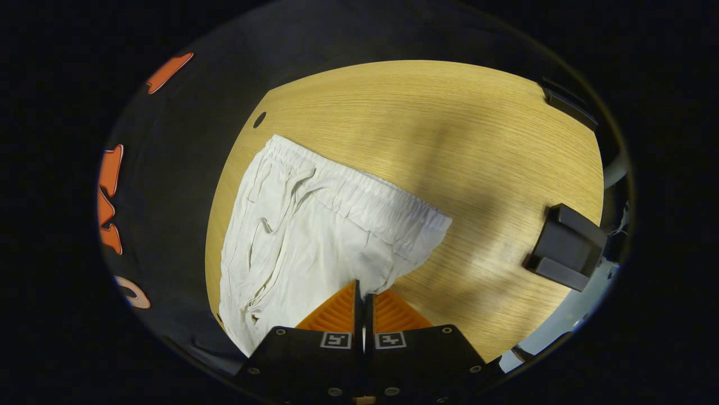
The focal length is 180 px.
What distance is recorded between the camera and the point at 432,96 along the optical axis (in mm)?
148

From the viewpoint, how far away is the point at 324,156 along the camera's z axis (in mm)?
204

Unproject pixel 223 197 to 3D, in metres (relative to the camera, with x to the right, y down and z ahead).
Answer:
(-0.377, -0.031, 0.389)

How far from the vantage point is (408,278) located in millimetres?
131

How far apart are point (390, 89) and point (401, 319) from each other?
0.26m

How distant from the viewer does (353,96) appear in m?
0.21

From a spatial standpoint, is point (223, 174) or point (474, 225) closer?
point (474, 225)

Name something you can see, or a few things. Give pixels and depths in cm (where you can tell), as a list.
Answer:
- gathered elastic waistband (365, 197): 15.8 cm
- black booth wall (180, 168)
- wooden bench (477, 140): 12.0 cm

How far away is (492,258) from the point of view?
0.10 metres

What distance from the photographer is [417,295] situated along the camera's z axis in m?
0.12

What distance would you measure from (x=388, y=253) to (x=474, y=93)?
0.20 m

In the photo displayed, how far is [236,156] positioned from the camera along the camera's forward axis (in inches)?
15.67

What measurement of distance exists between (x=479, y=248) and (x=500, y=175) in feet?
0.21

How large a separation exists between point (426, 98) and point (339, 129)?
112 mm

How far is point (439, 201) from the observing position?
13.1 centimetres

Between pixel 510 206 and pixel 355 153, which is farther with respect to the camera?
pixel 355 153

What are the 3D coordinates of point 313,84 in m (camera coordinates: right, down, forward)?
(-0.097, -0.284, 0.277)
